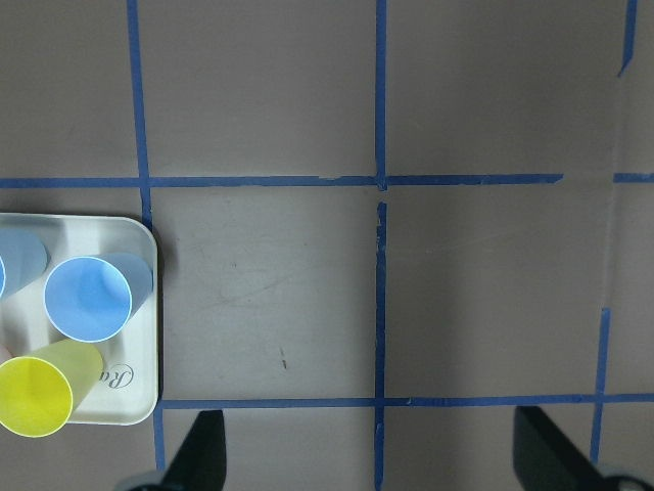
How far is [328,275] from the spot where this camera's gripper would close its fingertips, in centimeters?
33.4

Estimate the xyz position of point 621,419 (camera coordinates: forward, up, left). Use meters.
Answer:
(0.520, -0.190, -0.322)

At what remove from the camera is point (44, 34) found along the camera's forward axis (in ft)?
1.492

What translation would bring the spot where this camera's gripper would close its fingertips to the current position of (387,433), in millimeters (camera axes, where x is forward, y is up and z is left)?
(359, -146, -51)

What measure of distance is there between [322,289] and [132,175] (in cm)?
22.4

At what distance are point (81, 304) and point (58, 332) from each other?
7.8 cm

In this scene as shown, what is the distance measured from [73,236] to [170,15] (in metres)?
0.239

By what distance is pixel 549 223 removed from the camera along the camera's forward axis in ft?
1.597

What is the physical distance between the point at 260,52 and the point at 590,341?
45.3 cm

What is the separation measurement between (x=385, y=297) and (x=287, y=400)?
0.508ft

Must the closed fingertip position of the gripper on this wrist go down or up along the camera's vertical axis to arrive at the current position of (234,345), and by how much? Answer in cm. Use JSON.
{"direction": "down", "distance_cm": 4.6}

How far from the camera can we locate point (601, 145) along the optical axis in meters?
0.476

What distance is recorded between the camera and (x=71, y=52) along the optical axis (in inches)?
18.01

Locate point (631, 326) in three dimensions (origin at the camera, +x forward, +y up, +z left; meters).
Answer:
(0.504, -0.085, -0.321)

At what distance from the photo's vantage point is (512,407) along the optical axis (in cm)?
51.6

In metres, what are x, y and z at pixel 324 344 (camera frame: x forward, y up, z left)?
(0.504, -0.103, 0.006)

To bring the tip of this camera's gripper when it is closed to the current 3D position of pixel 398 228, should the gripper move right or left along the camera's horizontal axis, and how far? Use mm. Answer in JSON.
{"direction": "right", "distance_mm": 57}

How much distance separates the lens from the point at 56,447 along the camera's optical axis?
517mm

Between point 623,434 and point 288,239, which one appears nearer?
point 288,239

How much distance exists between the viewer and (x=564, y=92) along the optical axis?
0.468 m

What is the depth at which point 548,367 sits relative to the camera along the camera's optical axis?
510mm

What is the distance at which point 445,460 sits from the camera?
52.5 centimetres

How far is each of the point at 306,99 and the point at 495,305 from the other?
287 mm

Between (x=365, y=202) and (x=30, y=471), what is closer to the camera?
(x=365, y=202)
